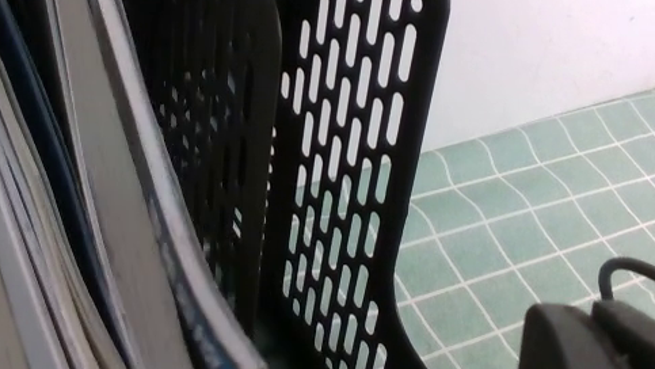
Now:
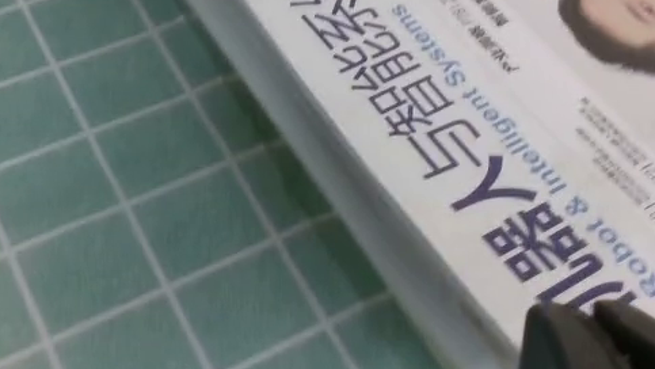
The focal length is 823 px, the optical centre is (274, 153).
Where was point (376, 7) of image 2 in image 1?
out of view
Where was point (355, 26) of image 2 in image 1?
out of view
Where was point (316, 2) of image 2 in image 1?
out of view
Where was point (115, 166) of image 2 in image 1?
out of view
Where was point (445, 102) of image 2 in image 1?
out of view
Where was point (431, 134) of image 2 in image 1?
out of view
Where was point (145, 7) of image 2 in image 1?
out of view
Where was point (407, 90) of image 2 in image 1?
out of view
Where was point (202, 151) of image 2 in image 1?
out of view
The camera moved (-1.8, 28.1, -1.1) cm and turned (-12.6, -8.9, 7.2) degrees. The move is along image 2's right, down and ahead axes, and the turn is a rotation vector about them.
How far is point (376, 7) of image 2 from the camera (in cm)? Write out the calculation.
Match in image 1: out of view, so can't triangulate
Depth ≈ 29.6 cm
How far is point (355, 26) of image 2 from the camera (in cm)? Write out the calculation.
Match in image 1: out of view, so can't triangulate
Depth ≈ 29.1 cm
